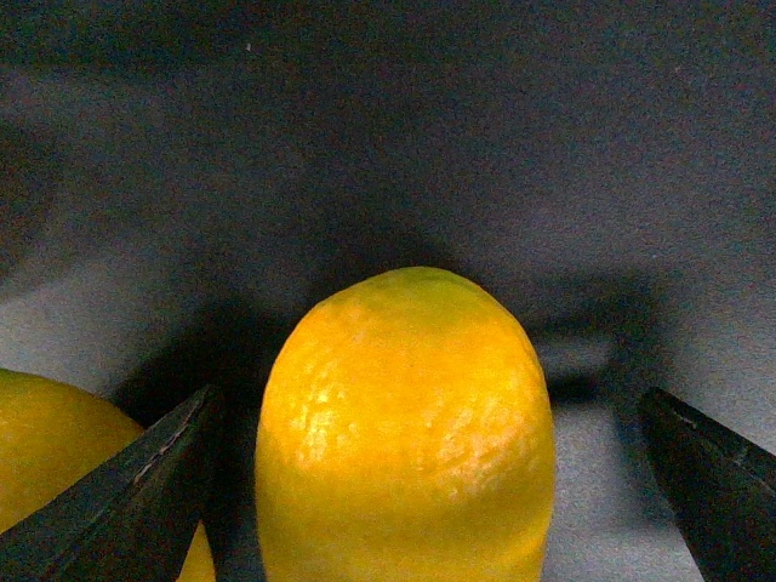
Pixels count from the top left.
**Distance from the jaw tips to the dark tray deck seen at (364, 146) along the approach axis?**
4.6 cm

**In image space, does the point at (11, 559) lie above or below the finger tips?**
Below

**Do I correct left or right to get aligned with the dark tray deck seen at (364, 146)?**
Left

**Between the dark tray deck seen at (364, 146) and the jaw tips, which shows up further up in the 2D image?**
The dark tray deck seen at (364, 146)

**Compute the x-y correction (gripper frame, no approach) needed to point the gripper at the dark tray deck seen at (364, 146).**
1.4 cm left; 4.2 cm up

